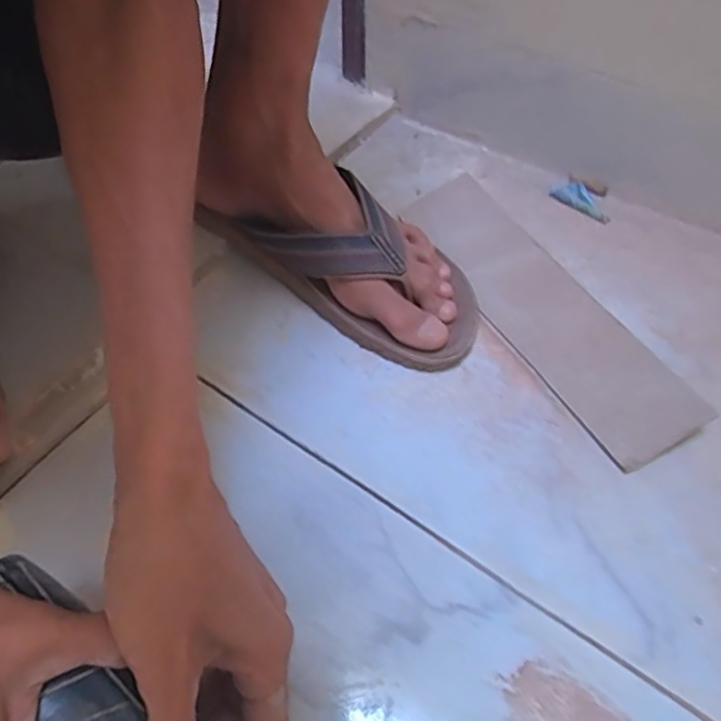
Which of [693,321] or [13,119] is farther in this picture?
[693,321]

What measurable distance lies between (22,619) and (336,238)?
0.983ft

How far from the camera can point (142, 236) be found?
0.286 meters

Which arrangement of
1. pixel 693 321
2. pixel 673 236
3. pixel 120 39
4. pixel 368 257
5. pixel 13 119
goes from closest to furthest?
pixel 120 39, pixel 13 119, pixel 368 257, pixel 693 321, pixel 673 236

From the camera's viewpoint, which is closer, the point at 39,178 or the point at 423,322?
the point at 423,322

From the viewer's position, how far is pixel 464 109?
0.616 metres

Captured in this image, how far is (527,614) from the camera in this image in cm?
37.5

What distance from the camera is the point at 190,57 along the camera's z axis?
0.986 ft

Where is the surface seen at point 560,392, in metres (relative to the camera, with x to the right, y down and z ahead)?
(0.140, 0.022, 0.457)

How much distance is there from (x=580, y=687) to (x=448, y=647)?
0.231 feet

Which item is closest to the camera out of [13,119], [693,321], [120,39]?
[120,39]

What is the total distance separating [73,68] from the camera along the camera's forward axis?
290mm

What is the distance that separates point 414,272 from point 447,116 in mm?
242

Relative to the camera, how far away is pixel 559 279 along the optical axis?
1.642ft

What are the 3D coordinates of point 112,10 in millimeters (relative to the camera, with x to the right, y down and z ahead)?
(-114, -161, 281)

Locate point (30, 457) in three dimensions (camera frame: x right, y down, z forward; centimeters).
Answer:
(-22.8, 6.7, 43.4)

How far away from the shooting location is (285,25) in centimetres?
38.0

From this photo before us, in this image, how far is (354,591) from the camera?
1.254ft

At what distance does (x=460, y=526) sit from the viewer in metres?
0.404

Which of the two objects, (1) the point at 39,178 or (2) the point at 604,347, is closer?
(2) the point at 604,347

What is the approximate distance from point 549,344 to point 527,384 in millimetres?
36

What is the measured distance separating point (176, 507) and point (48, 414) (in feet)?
0.762

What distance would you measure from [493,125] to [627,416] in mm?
316
